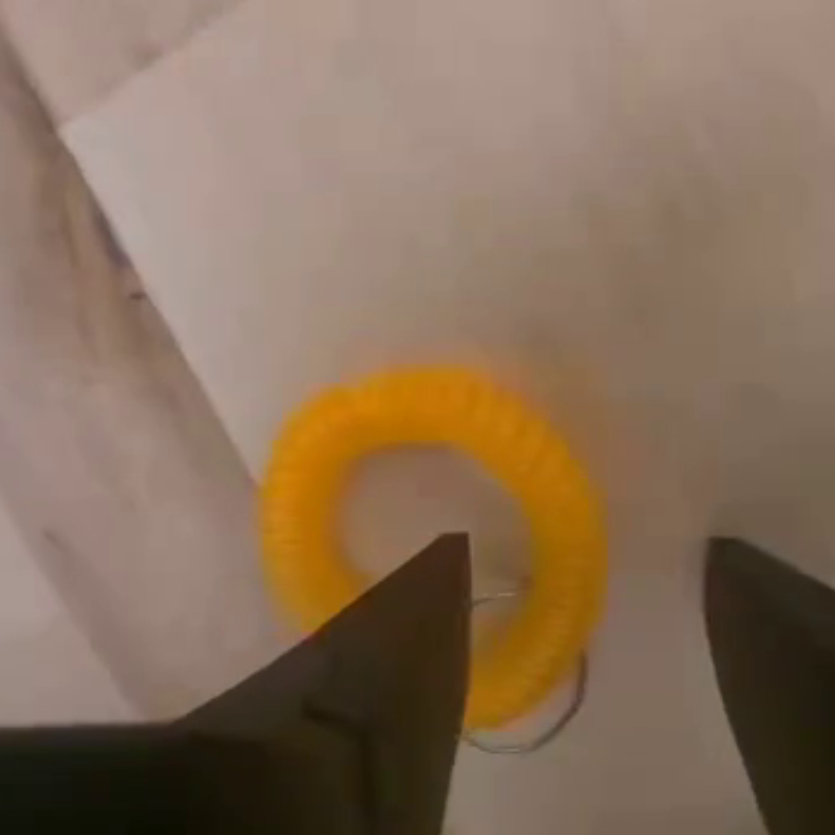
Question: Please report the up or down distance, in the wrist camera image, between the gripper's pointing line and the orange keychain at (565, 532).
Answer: Up 0.6 cm.

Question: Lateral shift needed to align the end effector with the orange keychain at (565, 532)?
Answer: Left 0.5 cm.

